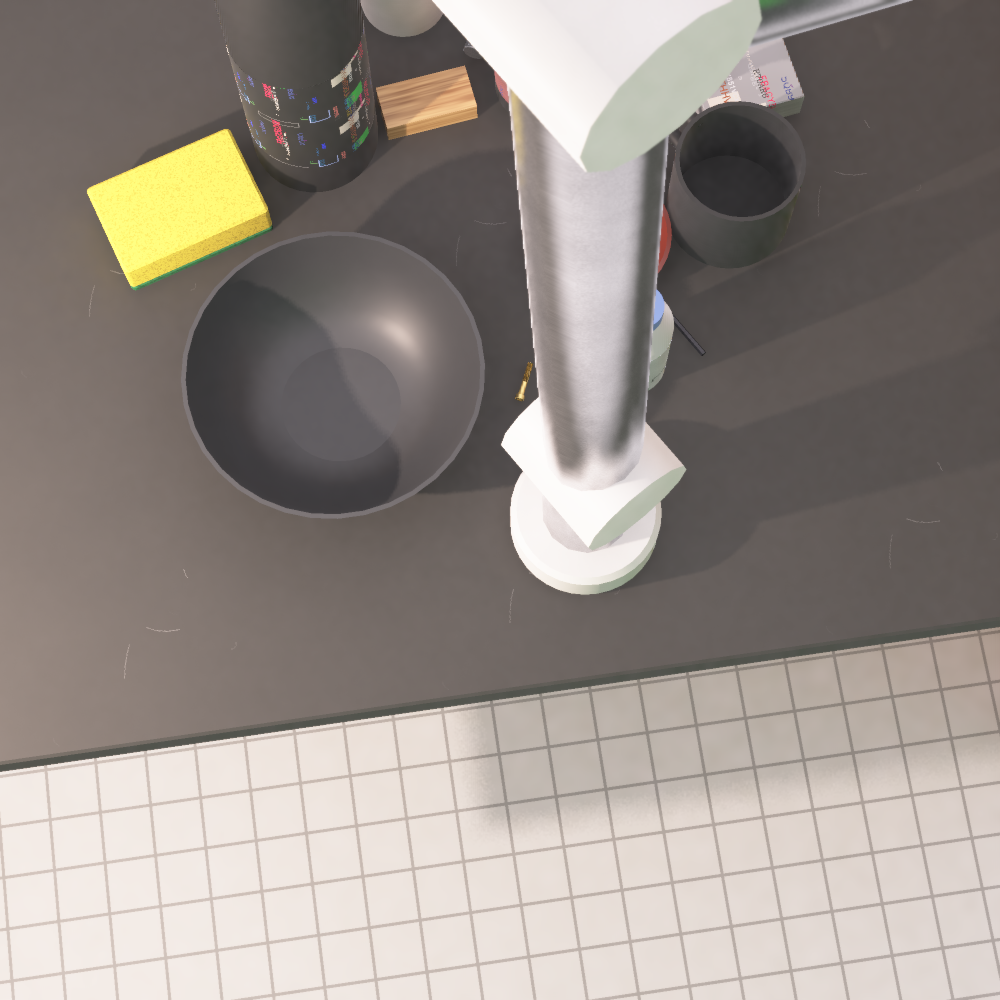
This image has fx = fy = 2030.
In this image, the depth of the block at 426,102 is roughly 141 centimetres.
In this image, the depth of the bowl at 333,375 is roughly 137 centimetres.
In this image, the depth of the bolt at 524,383 is roughly 137 centimetres.
In this image, the depth of the sponge at 181,209 is roughly 137 centimetres.
In this image, the depth of the surface at 899,814 is roughly 203 centimetres.
In this image, the depth of the surface at 705,223 is roughly 134 centimetres.
distance from the surface at 899,814 to the bowl at 333,375 is roughly 92 centimetres
The estimated depth of the surface at 212,413 from the camera is 133 centimetres.
